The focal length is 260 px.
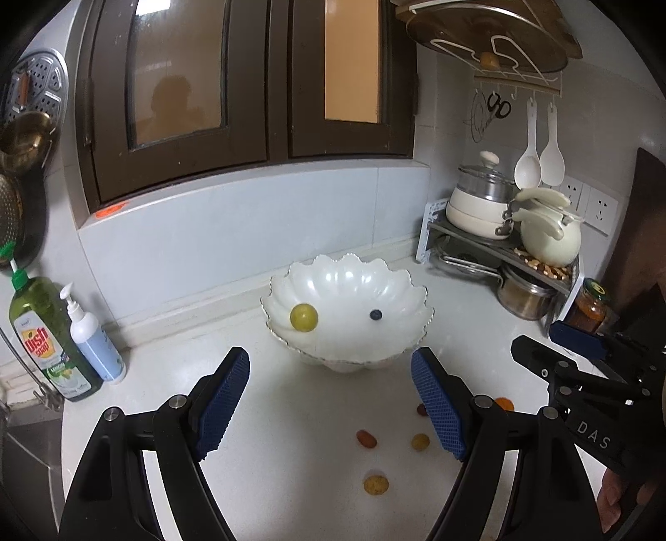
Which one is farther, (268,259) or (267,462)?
(268,259)

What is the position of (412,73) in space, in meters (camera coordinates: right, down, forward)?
(0.212, -0.539, 0.473)

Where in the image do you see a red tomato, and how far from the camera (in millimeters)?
(366, 439), 269 millimeters

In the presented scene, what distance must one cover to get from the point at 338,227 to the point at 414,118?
1.250 feet

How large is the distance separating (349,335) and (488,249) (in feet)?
1.114

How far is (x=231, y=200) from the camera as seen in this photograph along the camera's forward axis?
0.383 metres

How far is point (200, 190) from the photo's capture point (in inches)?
13.66

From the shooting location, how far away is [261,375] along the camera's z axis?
0.360 m

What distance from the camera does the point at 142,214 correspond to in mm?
309

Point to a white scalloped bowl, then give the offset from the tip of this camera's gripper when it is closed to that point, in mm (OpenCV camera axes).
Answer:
(400, 291), offset (132, -17, 343)

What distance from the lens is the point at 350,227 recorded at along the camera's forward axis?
1.782 ft

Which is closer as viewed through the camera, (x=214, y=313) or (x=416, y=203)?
(x=214, y=313)

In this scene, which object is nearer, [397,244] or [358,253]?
[358,253]

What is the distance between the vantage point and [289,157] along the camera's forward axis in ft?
1.520

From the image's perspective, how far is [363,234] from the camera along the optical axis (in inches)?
22.59

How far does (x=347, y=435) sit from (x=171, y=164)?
50.2cm

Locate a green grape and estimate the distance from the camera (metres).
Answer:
[304,317], 0.411 metres

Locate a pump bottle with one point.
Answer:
(91, 337)

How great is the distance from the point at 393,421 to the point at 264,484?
0.607 ft

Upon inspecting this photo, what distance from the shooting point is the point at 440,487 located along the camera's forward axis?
0.213 metres

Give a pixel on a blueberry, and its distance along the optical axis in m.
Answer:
[376, 315], 0.451 m

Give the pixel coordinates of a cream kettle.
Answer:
(550,236)

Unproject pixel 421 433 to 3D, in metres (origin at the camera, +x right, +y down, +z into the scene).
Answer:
(0.114, 0.189, 0.266)
